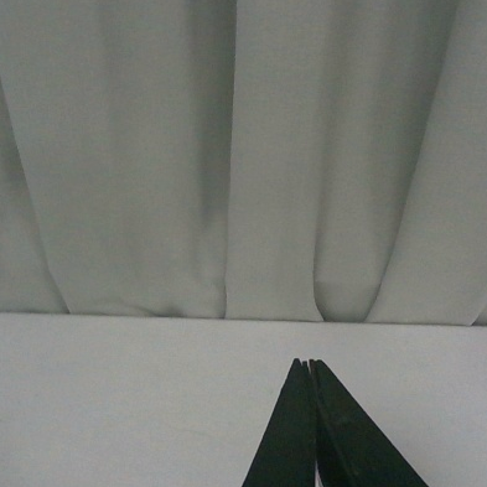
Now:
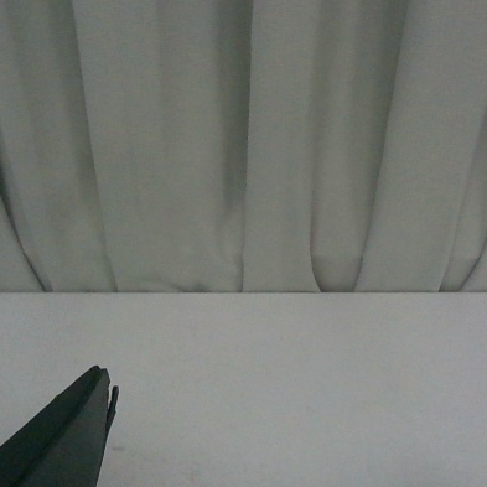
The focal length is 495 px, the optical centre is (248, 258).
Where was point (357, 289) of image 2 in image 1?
[370, 320]
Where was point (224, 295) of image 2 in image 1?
[203, 322]
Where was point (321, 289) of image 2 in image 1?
[325, 318]
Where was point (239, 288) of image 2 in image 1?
[221, 314]
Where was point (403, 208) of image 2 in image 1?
[441, 230]
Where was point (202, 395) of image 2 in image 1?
[162, 478]
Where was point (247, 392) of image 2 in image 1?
[222, 474]
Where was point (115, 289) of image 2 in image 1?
[66, 310]
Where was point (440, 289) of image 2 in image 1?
[475, 322]
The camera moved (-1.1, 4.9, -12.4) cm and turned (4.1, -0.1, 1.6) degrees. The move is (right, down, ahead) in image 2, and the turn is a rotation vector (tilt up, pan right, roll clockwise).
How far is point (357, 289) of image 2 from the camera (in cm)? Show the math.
In image 1: (370, 320)
Lens distortion: small
Without the rotation = (370, 320) rotated by (-4.1, 0.1, -1.6) degrees = (375, 353)
Shift in y = 353 - 289 = 64 px
Pixels from centre = 353 - 258 = 95 px
Depth = (focal length * move down - pixels from centre * move ahead) / shift = (495 * 4.9 - 95 * (-12.4)) / 64 = (2425.5 - (-1178)) / 64 = 3603.5 / 64 = 56.3 cm
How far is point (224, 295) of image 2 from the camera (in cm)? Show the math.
In image 1: (203, 322)
Lens distortion: small
Without the rotation = (203, 322) rotated by (-4.1, 0.1, -1.6) degrees = (206, 360)
Shift in y = 360 - 295 = 65 px
Pixels from centre = 360 - 258 = 102 px
Depth = (focal length * move down - pixels from centre * move ahead) / shift = (495 * 4.9 - 102 * (-12.4)) / 65 = (2425.5 - (-1264.8)) / 65 = 3690.3 / 65 = 56.8 cm
